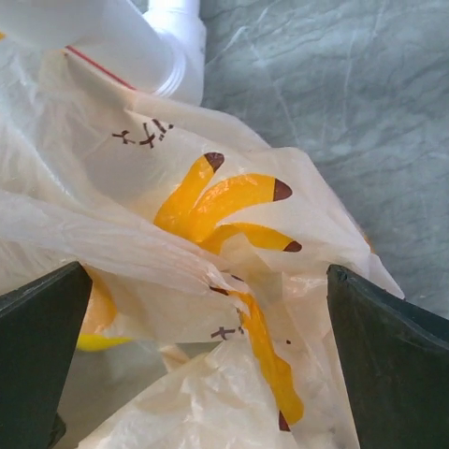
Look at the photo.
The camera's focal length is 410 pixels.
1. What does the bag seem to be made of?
It seems to be made of thin, translucent plastic.
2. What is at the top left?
It is a white plastic container, perhaps a bottle, with a red line near it.
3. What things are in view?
A translucent plastic bag with banana prints, a white plastic container, and two dark gripper fingers over a grey surface.
4. How far does the TCP still need to travel forward to reach the level of the bag at (98, 224) in mm? Tell me briefly.
Estimated 8 millimeters.
5. Looking at the gripper, is the bag at (98, 224) off to its left or its right? Tell me briefly.
Should be left.
